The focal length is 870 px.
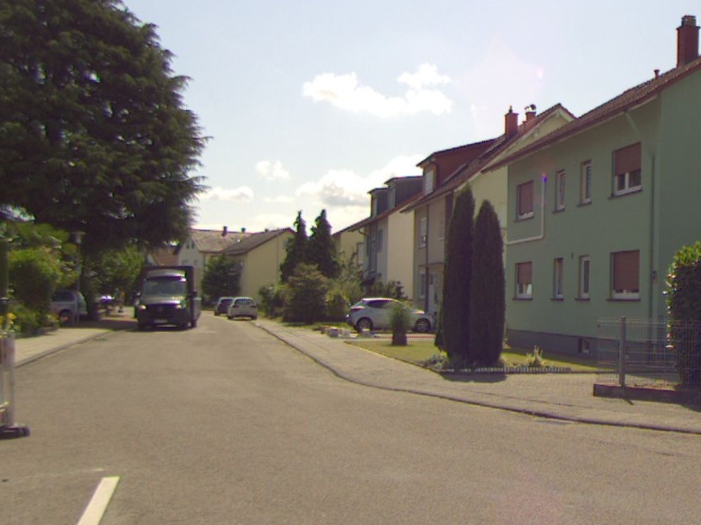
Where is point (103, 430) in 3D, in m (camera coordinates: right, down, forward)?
(-2.45, 1.67, 9.70)

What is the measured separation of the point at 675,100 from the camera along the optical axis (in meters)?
20.6

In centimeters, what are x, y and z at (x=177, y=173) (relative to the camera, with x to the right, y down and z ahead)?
(-936, -483, 5262)

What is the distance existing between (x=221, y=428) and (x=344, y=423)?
4.15ft

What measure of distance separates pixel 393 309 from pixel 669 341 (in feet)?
51.2

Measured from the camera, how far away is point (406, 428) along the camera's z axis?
9.54 metres

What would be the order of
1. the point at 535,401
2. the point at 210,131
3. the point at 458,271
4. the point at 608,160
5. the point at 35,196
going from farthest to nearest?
the point at 210,131, the point at 35,196, the point at 608,160, the point at 458,271, the point at 535,401

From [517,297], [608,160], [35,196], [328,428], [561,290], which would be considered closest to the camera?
[328,428]

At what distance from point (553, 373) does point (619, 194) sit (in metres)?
7.98

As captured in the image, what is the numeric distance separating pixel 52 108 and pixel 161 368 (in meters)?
34.7

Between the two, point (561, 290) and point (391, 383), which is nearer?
point (391, 383)

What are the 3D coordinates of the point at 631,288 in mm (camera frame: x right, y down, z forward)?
(7275, 633, 21722)

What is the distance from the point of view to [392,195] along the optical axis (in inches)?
2223

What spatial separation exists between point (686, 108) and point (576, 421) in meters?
12.9

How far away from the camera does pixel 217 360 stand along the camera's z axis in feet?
64.3

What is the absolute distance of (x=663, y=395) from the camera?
12529mm

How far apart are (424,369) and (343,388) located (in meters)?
3.34

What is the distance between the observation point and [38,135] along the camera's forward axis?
4535 cm

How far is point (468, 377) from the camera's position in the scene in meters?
15.6

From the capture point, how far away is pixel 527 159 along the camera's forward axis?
97.0 ft

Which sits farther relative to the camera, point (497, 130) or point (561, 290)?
point (497, 130)

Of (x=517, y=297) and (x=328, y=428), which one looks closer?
(x=328, y=428)

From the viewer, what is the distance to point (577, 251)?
998 inches
